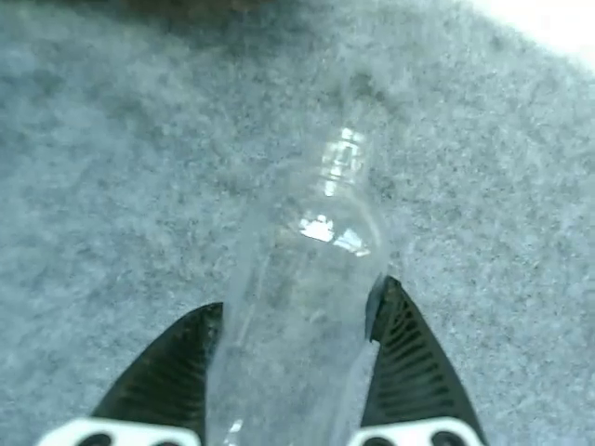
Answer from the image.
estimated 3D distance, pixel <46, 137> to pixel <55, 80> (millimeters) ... 19
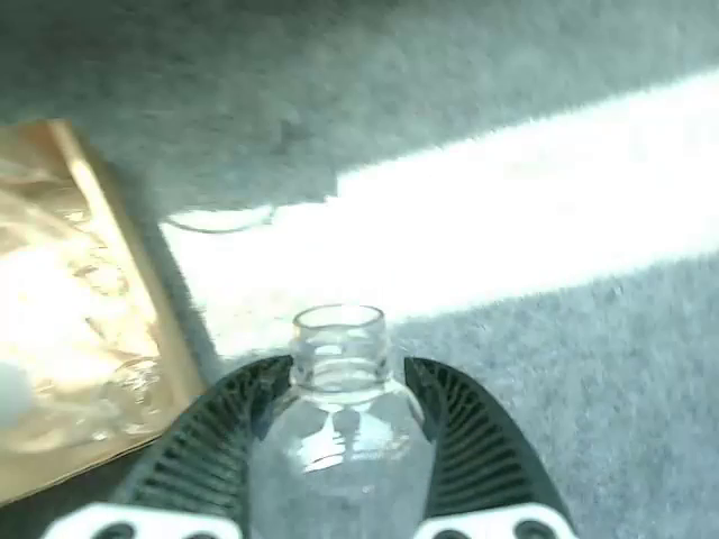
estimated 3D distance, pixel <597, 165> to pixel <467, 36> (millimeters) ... 104
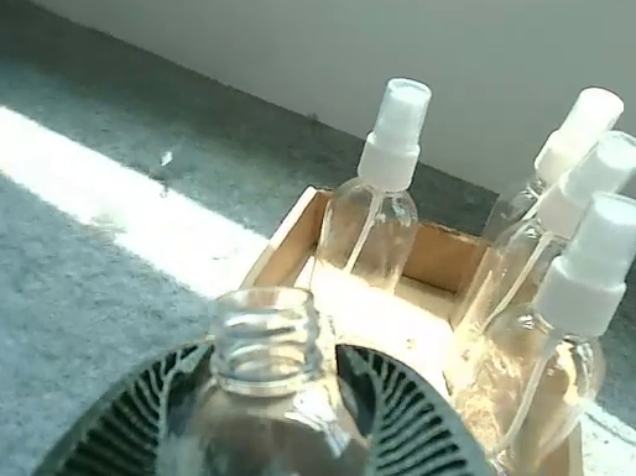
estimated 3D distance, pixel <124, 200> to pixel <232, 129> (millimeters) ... 143
